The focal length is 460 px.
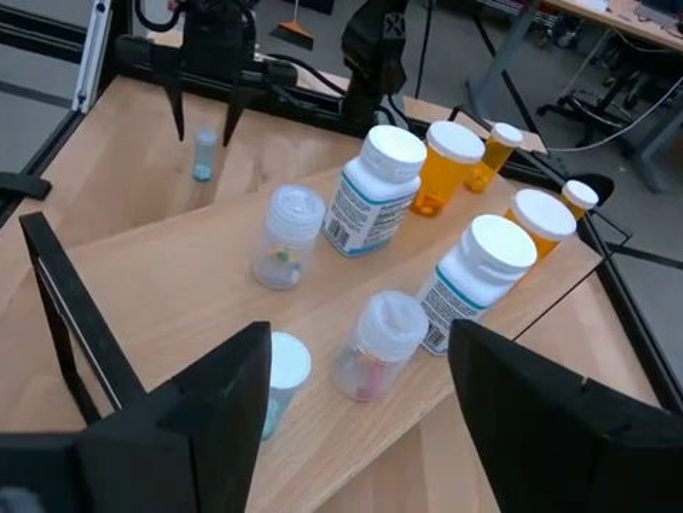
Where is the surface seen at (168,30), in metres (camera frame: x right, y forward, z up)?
(-0.164, 0.425, 0.214)

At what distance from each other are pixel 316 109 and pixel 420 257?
1.387 ft

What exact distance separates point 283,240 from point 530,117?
326.7 cm

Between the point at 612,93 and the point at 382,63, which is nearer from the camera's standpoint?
the point at 382,63

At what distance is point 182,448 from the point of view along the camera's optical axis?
54 millimetres

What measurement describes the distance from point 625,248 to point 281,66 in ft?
8.021

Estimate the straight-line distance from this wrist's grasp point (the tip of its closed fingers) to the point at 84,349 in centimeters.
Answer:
14.7

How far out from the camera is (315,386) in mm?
246

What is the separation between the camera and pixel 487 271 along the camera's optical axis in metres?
0.246

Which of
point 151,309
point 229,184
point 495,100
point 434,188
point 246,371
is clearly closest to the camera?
point 246,371

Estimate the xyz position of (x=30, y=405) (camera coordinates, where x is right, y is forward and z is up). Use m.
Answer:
(-0.232, 0.325, -0.111)

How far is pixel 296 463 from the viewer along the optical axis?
21.7cm

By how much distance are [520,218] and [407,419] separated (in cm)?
15.2

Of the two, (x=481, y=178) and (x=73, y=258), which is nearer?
(x=73, y=258)

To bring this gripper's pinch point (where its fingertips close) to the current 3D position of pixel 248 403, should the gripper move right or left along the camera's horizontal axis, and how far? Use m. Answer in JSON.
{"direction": "left", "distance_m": 0.021}

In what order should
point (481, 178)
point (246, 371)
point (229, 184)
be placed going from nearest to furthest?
point (246, 371) → point (481, 178) → point (229, 184)

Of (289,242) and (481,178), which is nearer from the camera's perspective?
(289,242)

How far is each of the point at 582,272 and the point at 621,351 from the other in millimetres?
238

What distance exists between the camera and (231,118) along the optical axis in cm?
50.3

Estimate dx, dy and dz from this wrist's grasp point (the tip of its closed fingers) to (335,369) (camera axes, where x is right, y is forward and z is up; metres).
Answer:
(-0.008, 0.147, -0.044)

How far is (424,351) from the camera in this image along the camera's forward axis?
0.286 meters

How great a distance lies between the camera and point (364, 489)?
0.364 metres

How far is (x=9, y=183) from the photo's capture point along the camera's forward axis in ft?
1.439

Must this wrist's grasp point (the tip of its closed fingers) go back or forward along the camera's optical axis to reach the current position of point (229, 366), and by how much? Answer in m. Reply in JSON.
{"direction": "back", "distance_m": 0.033}

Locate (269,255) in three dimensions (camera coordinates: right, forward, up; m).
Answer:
(-0.042, 0.268, 0.000)

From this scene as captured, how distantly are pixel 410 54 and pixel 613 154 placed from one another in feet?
4.977

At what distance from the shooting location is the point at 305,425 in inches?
9.07
